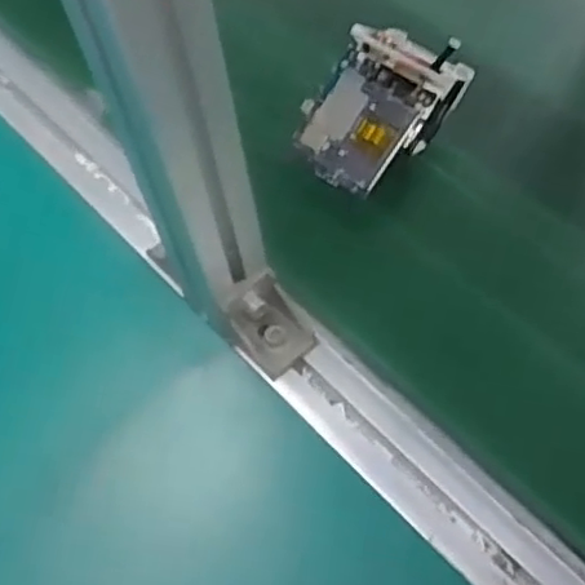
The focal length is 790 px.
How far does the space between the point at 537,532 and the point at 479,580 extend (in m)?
0.040

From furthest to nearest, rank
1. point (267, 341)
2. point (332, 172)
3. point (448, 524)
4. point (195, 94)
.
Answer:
1. point (332, 172)
2. point (267, 341)
3. point (448, 524)
4. point (195, 94)

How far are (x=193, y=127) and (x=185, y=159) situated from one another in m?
0.018

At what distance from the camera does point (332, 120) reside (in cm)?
50.9

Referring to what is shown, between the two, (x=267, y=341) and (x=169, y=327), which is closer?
(x=267, y=341)

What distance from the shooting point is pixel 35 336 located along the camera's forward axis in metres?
0.546

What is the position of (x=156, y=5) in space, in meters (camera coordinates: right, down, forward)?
(-0.047, -0.099, 0.275)

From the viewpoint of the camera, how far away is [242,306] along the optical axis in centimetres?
43.9

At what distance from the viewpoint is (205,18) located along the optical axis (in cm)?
29.3

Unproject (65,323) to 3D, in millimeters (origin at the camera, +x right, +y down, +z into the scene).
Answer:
(-154, 21, 549)

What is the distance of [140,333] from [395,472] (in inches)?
8.36

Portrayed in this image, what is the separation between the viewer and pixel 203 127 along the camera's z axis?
1.081 feet

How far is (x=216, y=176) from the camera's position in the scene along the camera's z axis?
14.09 inches

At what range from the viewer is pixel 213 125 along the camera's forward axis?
33.5cm

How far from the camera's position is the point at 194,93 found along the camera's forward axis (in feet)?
1.031

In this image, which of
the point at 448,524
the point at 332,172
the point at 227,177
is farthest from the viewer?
the point at 332,172

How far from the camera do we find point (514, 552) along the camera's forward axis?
0.394 m

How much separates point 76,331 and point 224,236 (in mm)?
200

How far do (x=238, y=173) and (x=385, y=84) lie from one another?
17.4 centimetres

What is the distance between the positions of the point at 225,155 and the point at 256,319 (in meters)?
0.124

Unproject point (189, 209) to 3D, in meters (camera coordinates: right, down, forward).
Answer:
(-0.047, -0.038, 0.366)

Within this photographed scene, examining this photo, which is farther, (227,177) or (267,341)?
(267,341)

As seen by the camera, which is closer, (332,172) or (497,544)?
(497,544)
